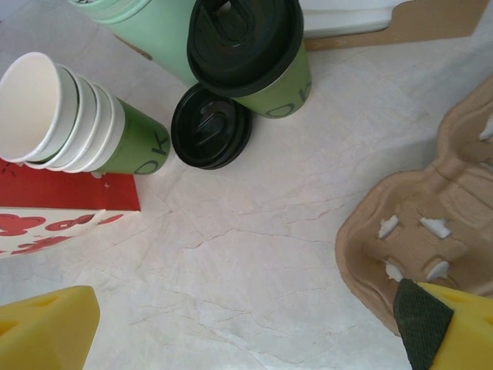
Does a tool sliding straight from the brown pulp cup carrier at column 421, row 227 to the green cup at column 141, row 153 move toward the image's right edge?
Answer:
No.
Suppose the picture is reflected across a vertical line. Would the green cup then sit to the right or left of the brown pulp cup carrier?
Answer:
Right.
